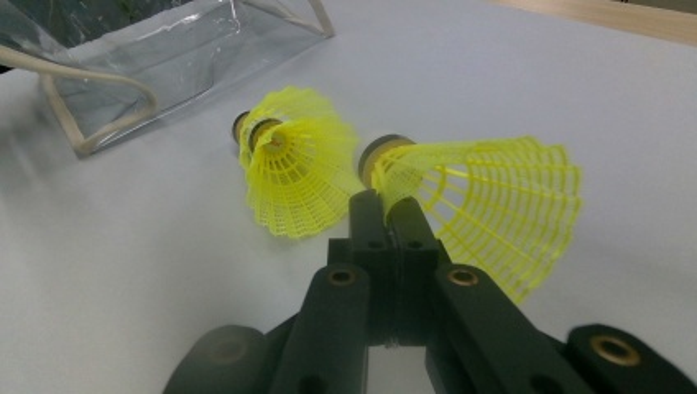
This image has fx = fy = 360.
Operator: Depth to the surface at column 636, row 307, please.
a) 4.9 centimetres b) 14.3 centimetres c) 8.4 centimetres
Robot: b
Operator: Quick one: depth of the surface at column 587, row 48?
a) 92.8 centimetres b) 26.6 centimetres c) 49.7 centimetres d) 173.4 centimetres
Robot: b
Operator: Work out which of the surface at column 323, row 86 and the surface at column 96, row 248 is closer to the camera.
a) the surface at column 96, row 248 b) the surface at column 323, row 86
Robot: a
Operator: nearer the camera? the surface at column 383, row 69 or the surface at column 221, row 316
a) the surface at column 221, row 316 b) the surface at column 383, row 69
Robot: a
